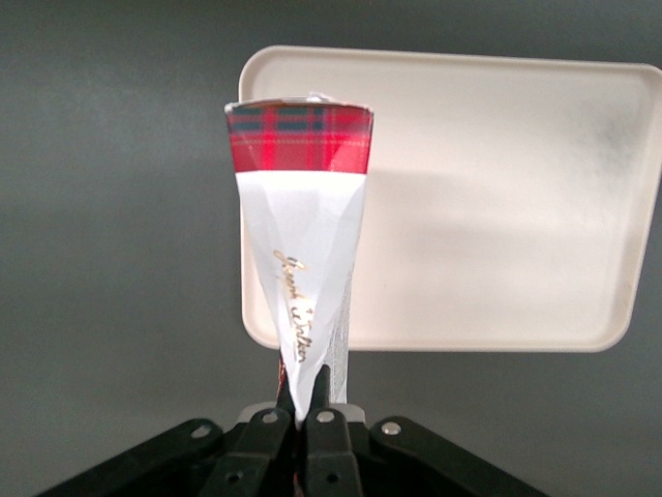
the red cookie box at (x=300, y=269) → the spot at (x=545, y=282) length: 33.7 cm
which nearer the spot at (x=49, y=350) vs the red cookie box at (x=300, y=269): The red cookie box at (x=300, y=269)
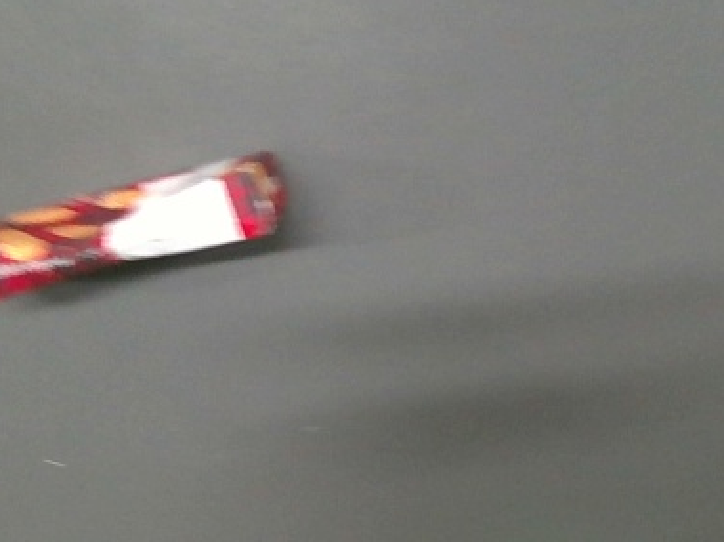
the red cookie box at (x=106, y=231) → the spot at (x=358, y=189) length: 18.3 cm
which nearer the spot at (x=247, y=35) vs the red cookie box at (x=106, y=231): The red cookie box at (x=106, y=231)
